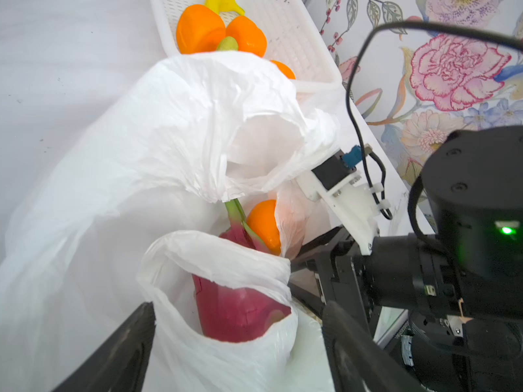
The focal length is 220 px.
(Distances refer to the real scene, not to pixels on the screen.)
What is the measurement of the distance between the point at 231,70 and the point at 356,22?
615 mm

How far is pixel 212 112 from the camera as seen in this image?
0.149m

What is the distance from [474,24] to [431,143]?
20.7 centimetres

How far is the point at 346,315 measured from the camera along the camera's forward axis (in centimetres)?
8.6

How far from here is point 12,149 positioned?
19.9 cm

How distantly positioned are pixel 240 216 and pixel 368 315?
0.476ft

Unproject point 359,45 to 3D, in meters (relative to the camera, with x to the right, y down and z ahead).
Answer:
(0.251, -0.366, 0.591)

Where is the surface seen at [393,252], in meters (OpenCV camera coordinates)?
(0.107, 0.043, 0.193)

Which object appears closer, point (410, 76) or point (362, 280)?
point (362, 280)

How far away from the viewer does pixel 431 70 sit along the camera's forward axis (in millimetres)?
501

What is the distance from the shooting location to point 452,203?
12.5cm

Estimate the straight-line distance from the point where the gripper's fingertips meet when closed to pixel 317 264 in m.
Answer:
0.121

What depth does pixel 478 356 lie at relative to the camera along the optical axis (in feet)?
0.861

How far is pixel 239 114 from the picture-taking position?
0.502 ft

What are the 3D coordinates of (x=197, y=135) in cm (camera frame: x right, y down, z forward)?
(-4.6, -4.0, 15.2)

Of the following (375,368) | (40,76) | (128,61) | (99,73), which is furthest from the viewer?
(128,61)

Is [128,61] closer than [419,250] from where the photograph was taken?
No

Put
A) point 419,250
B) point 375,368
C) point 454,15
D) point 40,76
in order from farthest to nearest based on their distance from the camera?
point 454,15 > point 40,76 > point 419,250 > point 375,368

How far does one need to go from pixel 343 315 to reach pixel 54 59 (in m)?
0.395

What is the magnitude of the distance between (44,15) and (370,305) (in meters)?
0.504

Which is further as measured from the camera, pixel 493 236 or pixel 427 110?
pixel 427 110

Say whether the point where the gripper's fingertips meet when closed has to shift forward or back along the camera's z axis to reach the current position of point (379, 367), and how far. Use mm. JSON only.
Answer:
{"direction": "back", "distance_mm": 29}

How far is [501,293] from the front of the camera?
153 millimetres

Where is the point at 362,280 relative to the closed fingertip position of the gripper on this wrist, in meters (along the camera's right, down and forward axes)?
(0.092, 0.016, 0.096)

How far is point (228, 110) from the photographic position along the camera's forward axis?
0.151 meters

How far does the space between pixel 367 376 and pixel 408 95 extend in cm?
62.4

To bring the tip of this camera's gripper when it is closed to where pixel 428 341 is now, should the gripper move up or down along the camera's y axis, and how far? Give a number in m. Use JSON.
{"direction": "down", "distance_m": 0.128}
